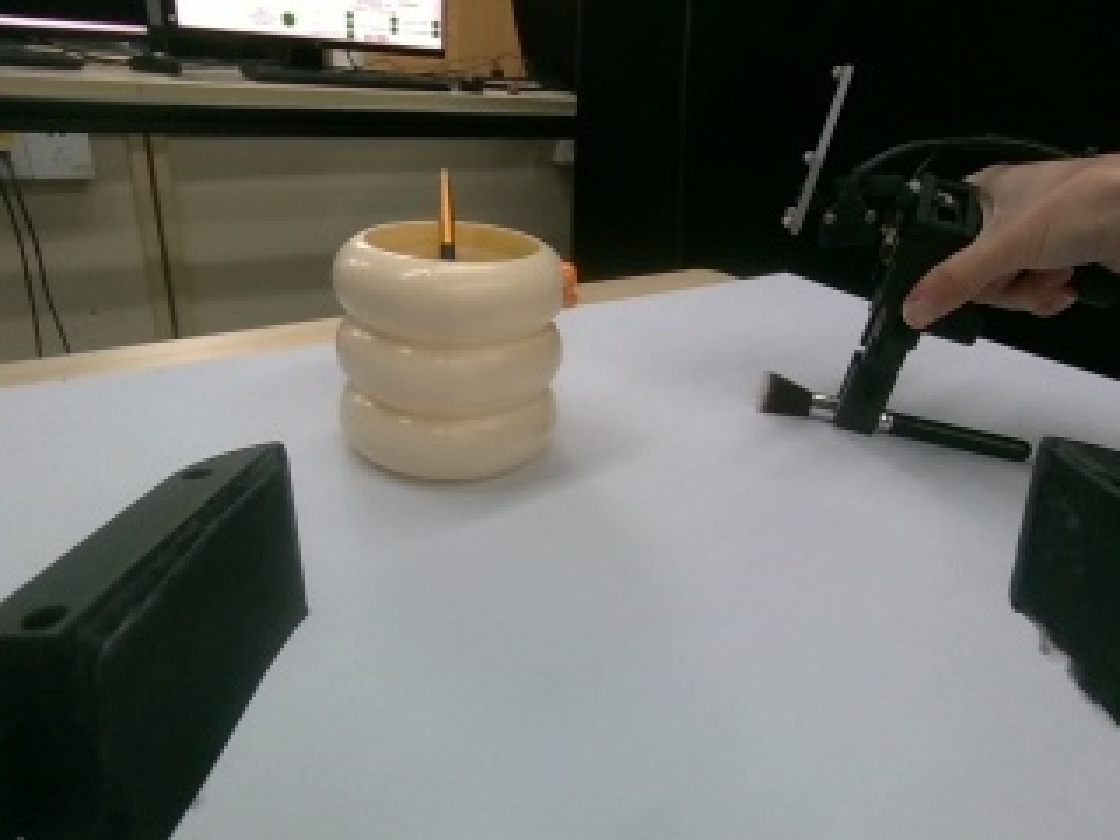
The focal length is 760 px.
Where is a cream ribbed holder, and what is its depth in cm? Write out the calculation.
Position in the image: (449, 337)
Edge pixels: (337, 350), (561, 350)
Span in pixels = 561 - 337 = 224 px
Actual span ≈ 9.8 cm
Distance from the camera = focal length × actual span / span in pixels = 760 × 9.8 / 224 = 33.3 cm
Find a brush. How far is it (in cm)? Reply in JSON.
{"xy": [789, 400], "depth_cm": 44.0}
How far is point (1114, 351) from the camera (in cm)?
106.7
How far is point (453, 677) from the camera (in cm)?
23.9
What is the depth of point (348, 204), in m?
1.587
